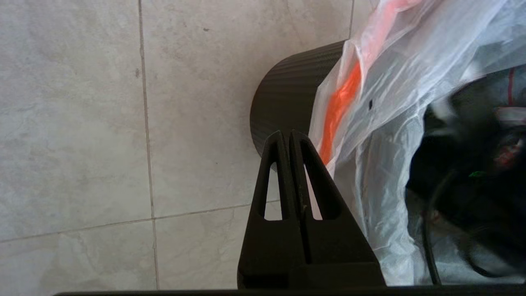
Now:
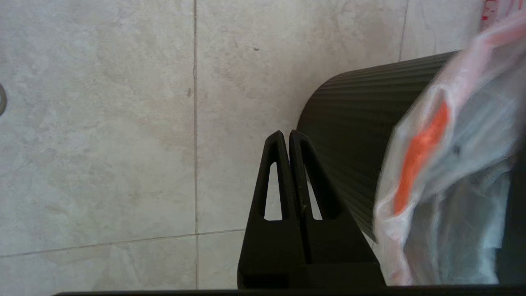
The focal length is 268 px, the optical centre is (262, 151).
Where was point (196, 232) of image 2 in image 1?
[152, 217]
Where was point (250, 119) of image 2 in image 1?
[203, 100]
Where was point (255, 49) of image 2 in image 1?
[205, 29]
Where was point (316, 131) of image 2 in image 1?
[267, 110]
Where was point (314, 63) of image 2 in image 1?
[266, 44]
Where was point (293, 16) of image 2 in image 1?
out of view
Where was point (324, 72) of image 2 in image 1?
[276, 54]
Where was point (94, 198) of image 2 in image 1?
[37, 185]
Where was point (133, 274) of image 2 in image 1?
[86, 262]
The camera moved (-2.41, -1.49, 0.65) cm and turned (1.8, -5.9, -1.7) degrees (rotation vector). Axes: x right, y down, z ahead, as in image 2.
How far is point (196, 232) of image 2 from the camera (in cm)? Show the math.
In image 1: (152, 217)
Lens distortion: small
Without the rotation = (152, 217) rotated by (-1.8, 5.9, 1.7) degrees = (180, 221)
Parallax in x = 180 - 196 = -16 px
Pixels from centre = 180 - 262 = -82 px
Depth = (focal length * move right - pixels from centre * move ahead) / parallax = (268 * (-2.41) - (-82) * 0.65) / (-16) = (-645.88 - (-53.3)) / (-16) = -592.58 / (-16) = 37.0 cm
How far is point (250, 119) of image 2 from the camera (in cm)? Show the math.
In image 1: (203, 100)
Lens distortion: small
Without the rotation = (203, 100) rotated by (-1.8, 5.9, 1.7) degrees = (233, 108)
Parallax in x = 233 - 250 = -17 px
Pixels from centre = 233 - 262 = -29 px
Depth = (focal length * move right - pixels from centre * move ahead) / parallax = (268 * (-2.41) - (-29) * 0.65) / (-17) = (-645.88 - (-18.85)) / (-17) = -627.03 / (-17) = 36.9 cm
